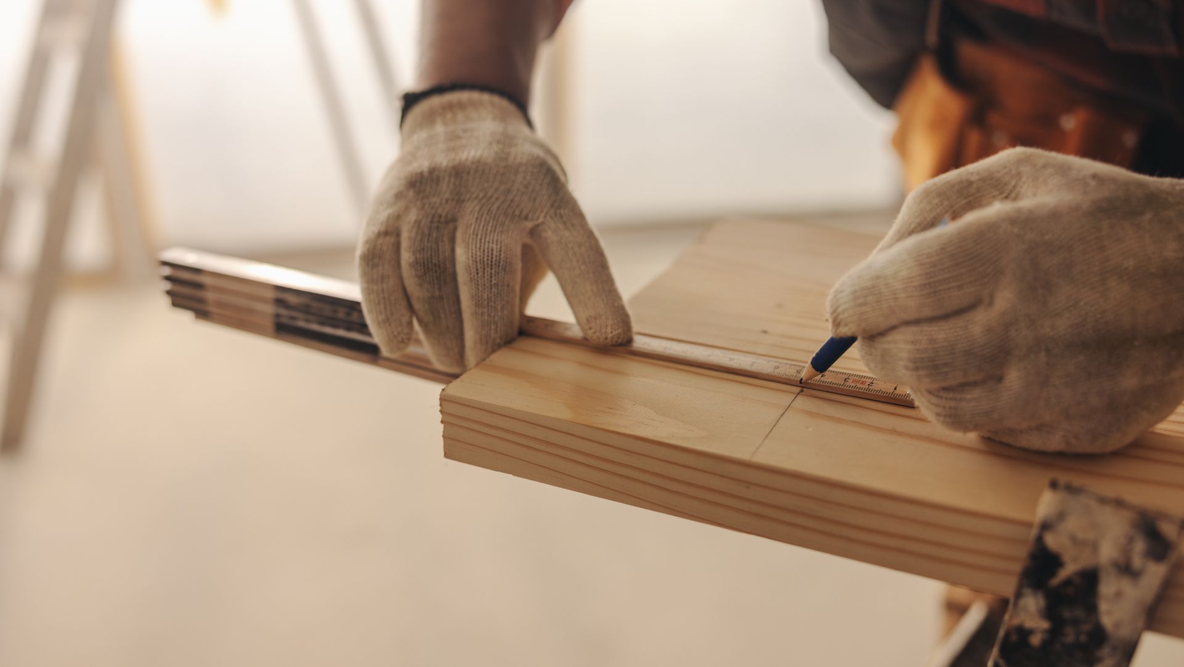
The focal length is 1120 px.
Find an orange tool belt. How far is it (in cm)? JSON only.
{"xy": [1004, 113], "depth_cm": 90.1}
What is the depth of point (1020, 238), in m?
0.509
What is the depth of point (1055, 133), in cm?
88.0
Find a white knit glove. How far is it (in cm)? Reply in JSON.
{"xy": [476, 235], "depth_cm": 63.3}
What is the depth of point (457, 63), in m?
0.747
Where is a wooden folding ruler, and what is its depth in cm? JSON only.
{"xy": [349, 331], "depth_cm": 69.2}
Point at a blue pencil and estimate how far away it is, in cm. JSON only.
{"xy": [832, 349], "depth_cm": 57.4}
